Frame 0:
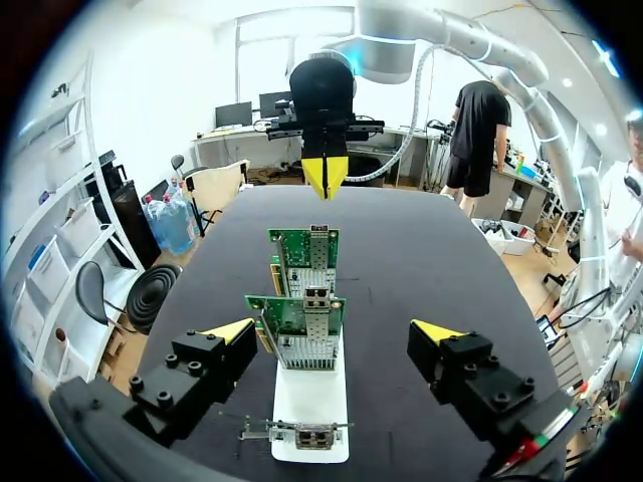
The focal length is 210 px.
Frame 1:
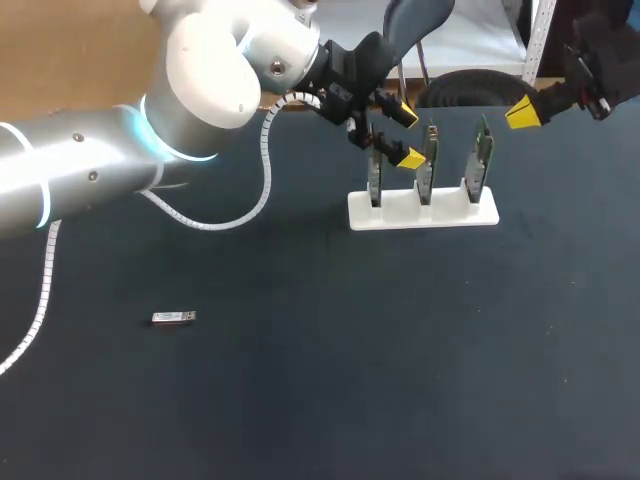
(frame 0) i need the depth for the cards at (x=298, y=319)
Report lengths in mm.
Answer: Approx. 142 mm.
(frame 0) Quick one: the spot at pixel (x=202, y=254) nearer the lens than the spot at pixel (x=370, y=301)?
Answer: No.
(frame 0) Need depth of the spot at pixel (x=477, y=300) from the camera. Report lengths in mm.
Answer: Approx. 299 mm.
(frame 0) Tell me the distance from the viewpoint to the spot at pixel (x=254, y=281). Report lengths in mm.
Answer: Approx. 328 mm.
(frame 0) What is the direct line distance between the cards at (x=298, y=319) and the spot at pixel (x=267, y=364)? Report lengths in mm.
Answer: Approx. 136 mm.
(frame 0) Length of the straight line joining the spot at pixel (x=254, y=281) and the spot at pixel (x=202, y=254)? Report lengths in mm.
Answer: Approx. 148 mm.
